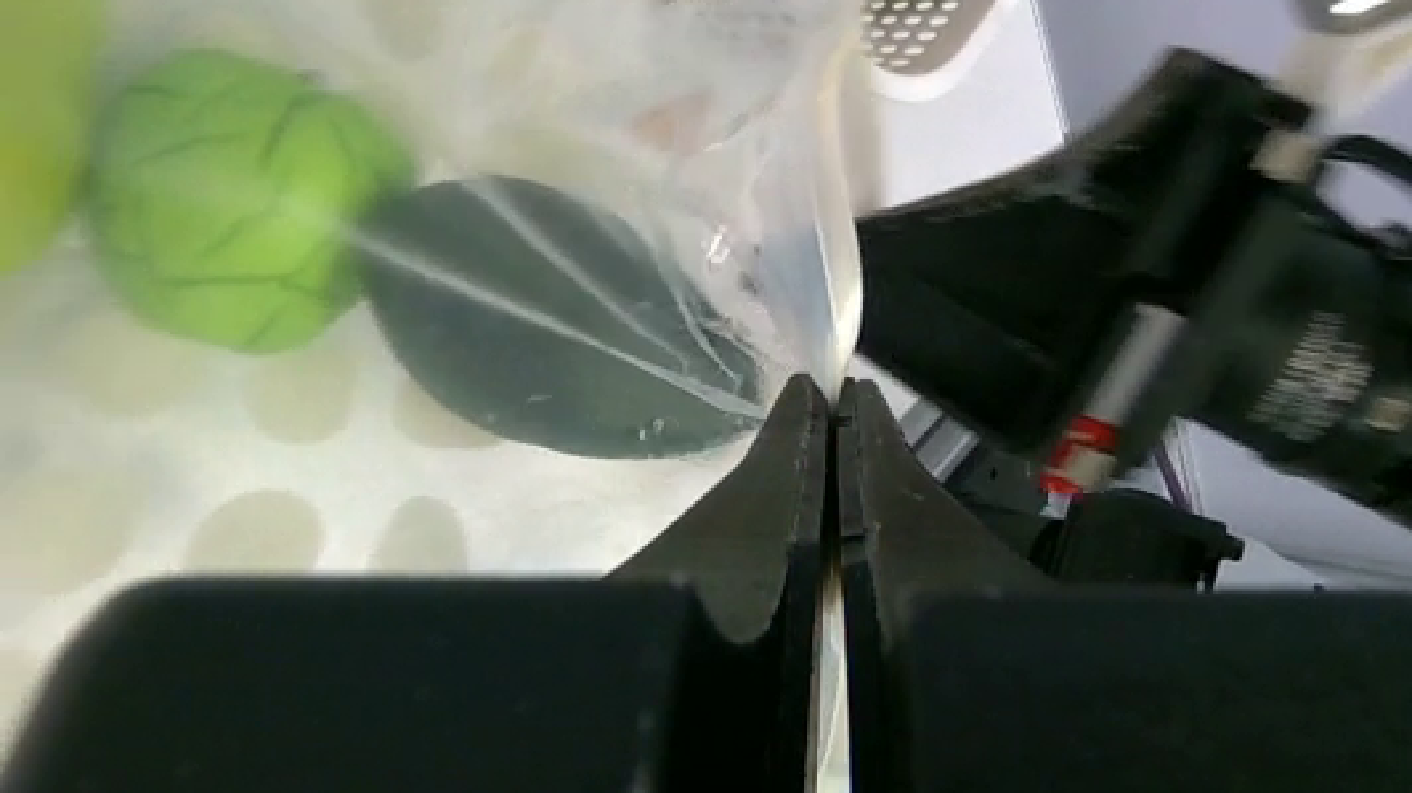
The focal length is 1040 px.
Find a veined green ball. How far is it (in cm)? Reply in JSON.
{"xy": [240, 173], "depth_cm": 28.5}
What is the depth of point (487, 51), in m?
0.349
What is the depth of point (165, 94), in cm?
27.4
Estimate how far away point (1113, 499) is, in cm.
47.5
